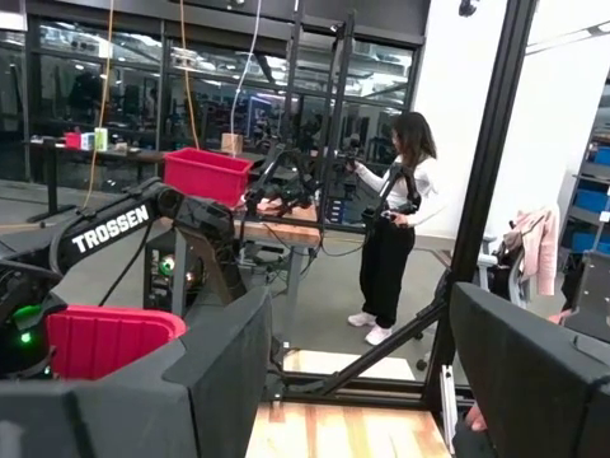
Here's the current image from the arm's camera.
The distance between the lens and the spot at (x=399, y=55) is 4.86 m.
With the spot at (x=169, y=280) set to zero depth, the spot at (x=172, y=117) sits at 2.14 m.
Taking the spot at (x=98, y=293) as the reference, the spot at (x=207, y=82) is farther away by 1.87 m.
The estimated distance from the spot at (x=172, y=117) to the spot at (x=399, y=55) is 2.76 m.
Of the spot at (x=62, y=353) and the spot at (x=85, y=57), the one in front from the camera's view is the spot at (x=62, y=353).
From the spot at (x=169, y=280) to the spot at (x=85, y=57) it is 3.45 m.
